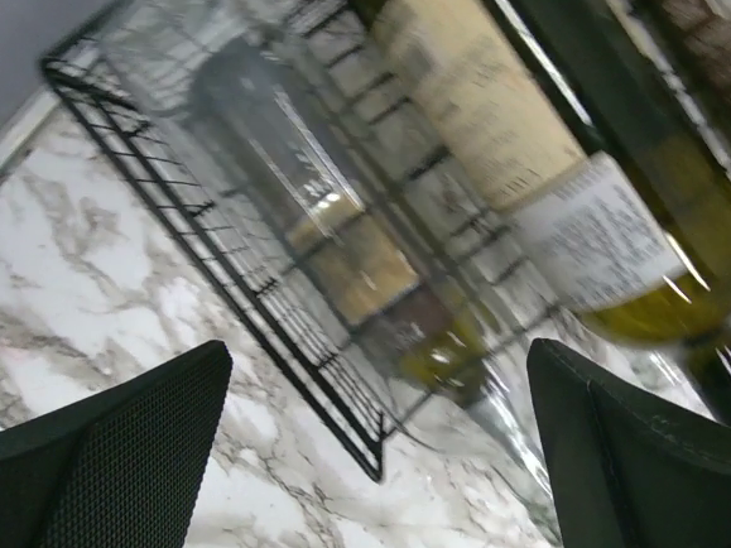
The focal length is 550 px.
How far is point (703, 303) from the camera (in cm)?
18.7
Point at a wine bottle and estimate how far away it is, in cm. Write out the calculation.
Pixel: (571, 139)
Endpoints: (525, 247), (692, 129)
Size in the image = √((692 - 525)² + (247 - 129)²) = 204 px
Physical size ≈ 6.7 cm
Depth = focal length · physical size / size in the image = 550 · 6.7 / 204 = 18.1 cm
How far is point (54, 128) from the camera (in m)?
0.332
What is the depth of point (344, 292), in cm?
27.2
